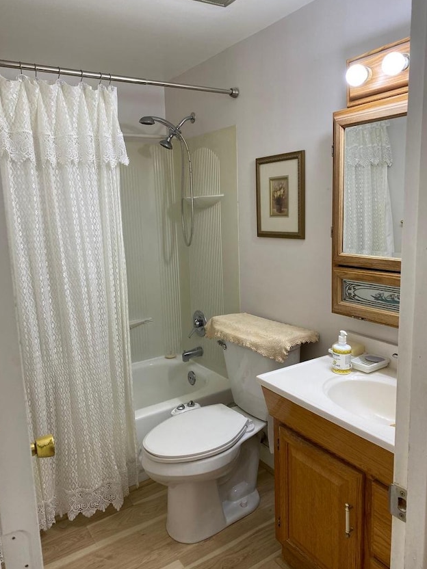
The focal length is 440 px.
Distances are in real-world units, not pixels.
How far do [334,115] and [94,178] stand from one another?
109 centimetres

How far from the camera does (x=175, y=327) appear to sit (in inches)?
131

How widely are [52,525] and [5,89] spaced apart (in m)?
2.03

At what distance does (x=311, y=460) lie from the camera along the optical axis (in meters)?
1.63

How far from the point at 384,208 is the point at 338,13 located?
85 centimetres

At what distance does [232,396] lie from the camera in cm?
269

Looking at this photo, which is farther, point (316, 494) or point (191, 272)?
point (191, 272)

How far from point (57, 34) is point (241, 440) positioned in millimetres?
2219

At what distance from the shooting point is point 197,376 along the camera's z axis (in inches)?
117

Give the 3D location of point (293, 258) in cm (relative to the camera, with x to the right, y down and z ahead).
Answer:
(40, -13, 222)

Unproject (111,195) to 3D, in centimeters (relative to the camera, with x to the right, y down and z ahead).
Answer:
(-49, -43, 212)

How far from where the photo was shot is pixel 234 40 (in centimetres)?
237

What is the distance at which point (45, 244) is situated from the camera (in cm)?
201

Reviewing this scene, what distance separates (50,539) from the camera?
210 centimetres

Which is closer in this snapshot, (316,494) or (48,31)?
(316,494)

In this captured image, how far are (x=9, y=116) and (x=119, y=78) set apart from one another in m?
0.57

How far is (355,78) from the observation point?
1.69 m

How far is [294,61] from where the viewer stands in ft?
6.80

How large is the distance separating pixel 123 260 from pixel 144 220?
0.97m

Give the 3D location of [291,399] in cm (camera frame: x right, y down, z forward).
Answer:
(29, 42, 163)

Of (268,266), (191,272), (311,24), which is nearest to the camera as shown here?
(311,24)

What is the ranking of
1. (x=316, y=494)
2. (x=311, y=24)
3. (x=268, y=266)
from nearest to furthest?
(x=316, y=494)
(x=311, y=24)
(x=268, y=266)
